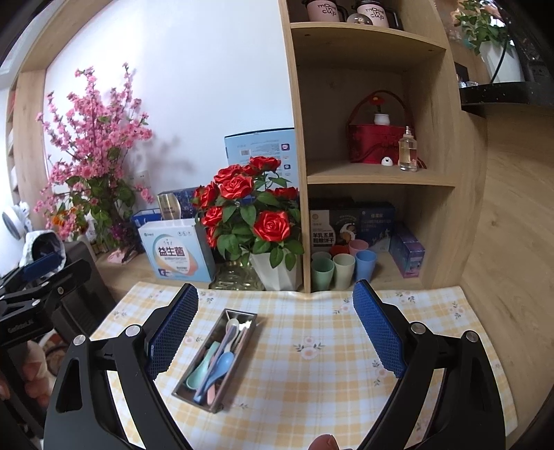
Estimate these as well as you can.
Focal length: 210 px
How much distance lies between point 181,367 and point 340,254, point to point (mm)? 565
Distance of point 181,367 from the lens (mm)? 405
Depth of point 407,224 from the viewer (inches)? 29
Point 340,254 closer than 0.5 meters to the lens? No
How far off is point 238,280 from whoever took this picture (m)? 0.76
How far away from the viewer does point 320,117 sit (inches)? 28
